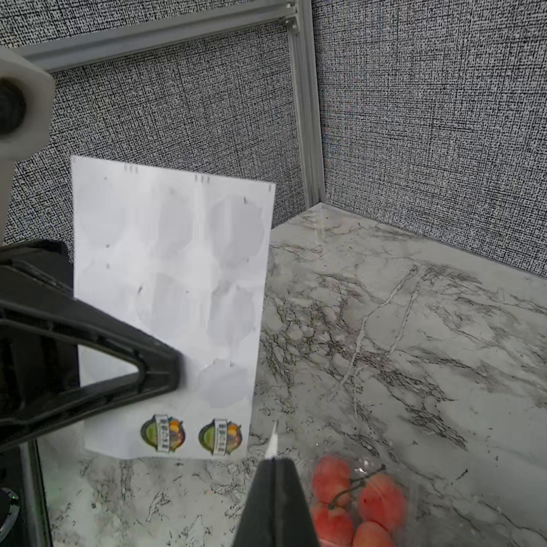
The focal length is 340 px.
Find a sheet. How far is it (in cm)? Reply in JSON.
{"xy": [172, 290], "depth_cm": 12.5}
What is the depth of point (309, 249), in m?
0.73
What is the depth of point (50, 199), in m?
0.60
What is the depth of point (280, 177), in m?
0.87
